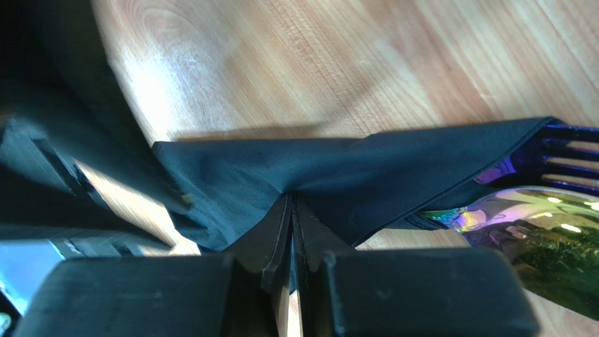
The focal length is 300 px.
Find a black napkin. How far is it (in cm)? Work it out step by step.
Position in the image: (368, 179)
Endpoints: (354, 139), (360, 242)
Span in the image = √((360 − 354)² + (242 − 139)²) = 103 px
Physical span ≈ 4.7 cm
Distance from the camera = focal length × physical span / span in the image = 300 × 4.7 / 103 = 13.7 cm
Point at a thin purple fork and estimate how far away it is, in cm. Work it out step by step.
Position in the image: (539, 165)
Endpoints: (537, 184), (542, 128)
Span in the image = √((542 − 537)² + (184 − 128)²) = 56 px
Physical span ≈ 1.9 cm
Distance from the camera = focal length × physical span / span in the image = 300 × 1.9 / 56 = 10.2 cm
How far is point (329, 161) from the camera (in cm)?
12.7
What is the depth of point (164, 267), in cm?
3.4
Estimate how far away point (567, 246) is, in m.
0.099
